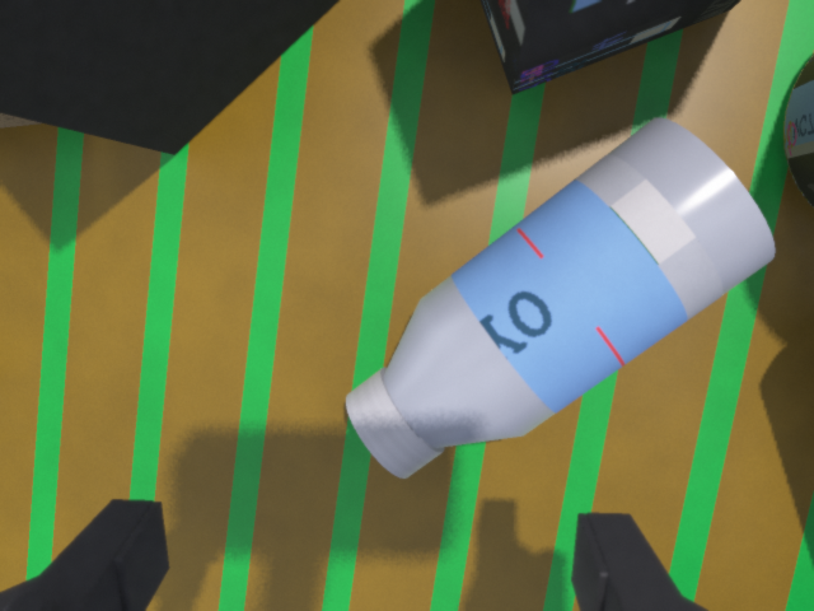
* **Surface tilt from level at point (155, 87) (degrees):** 90
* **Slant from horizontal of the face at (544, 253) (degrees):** 37
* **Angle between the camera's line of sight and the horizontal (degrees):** 80
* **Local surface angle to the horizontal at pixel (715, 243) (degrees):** 19
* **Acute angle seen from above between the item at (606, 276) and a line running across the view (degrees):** 38
